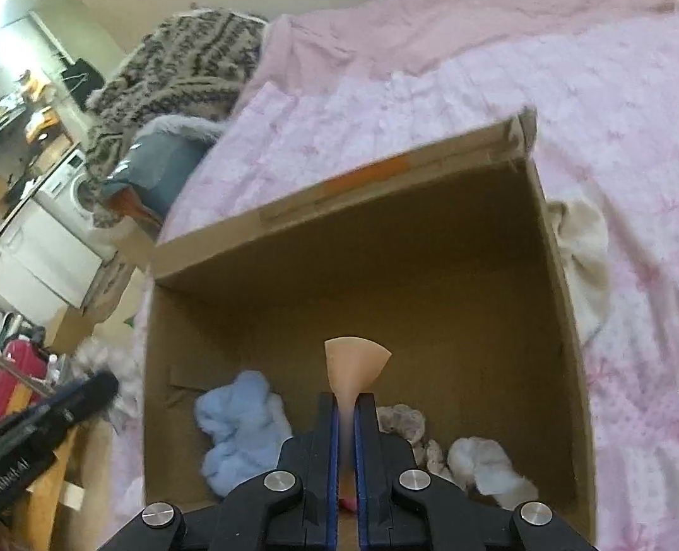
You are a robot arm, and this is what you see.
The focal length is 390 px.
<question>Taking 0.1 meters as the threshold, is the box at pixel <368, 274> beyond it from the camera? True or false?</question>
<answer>True.</answer>
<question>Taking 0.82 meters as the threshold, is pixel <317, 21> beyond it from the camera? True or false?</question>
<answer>True.</answer>
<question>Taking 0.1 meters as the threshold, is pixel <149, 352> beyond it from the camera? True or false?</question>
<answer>True.</answer>
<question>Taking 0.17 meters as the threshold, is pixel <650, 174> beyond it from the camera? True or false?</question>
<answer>True.</answer>
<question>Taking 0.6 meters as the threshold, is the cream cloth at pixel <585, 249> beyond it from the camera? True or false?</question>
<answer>False.</answer>
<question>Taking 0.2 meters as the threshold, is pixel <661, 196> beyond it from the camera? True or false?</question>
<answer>True.</answer>
